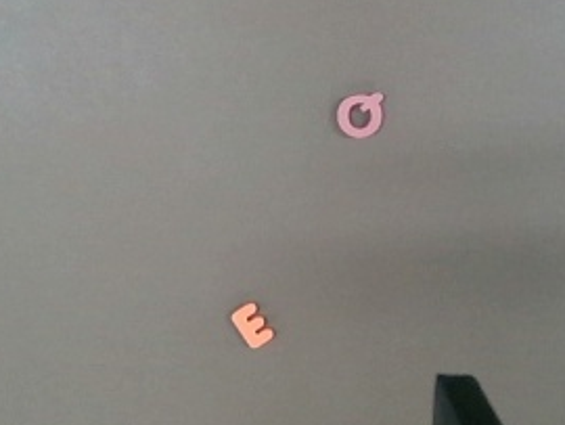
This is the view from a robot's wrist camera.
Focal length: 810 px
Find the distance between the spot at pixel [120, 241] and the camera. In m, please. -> 0.621
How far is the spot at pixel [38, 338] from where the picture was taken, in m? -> 0.630
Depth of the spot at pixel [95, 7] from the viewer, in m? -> 0.592
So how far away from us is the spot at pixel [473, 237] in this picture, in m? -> 0.630
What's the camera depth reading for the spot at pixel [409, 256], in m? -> 0.631
